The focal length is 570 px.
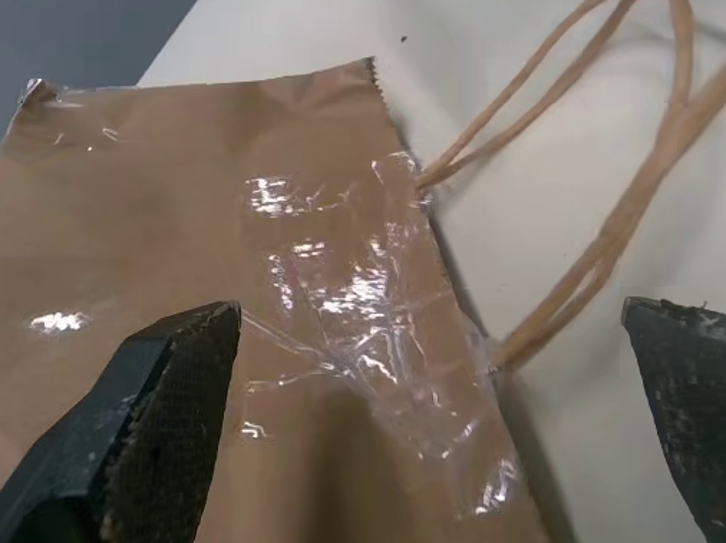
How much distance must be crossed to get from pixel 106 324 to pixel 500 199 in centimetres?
9.9

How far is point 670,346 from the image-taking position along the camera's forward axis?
85mm

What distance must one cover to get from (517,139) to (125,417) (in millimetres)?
123

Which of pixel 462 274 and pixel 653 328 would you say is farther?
pixel 462 274

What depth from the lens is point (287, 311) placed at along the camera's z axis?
13.5 cm

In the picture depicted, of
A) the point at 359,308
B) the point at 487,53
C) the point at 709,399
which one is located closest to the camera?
the point at 709,399

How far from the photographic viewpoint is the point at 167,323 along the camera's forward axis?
8.7cm

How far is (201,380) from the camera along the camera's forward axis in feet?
0.276

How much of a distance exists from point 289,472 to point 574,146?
0.101 metres

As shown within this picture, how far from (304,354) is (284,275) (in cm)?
2.8

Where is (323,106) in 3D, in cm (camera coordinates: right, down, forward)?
(-1.3, -5.4, 18.5)

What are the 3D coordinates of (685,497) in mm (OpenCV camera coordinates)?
(47, 33, 80)

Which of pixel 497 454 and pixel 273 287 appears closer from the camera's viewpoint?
pixel 497 454

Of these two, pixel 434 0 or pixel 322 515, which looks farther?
pixel 434 0

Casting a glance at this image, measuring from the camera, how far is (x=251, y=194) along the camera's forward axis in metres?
0.163

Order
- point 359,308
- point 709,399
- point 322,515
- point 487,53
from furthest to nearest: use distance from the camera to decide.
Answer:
point 487,53
point 359,308
point 322,515
point 709,399

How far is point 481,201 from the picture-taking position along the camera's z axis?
0.489ft

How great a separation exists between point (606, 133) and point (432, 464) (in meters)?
0.088

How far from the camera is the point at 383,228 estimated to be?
0.147m

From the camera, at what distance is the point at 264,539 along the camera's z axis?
104 millimetres

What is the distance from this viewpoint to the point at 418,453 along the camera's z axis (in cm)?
10.9

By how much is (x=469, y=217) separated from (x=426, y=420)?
59 millimetres

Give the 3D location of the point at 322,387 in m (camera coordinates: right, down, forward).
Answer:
(-0.008, 0.024, 0.116)
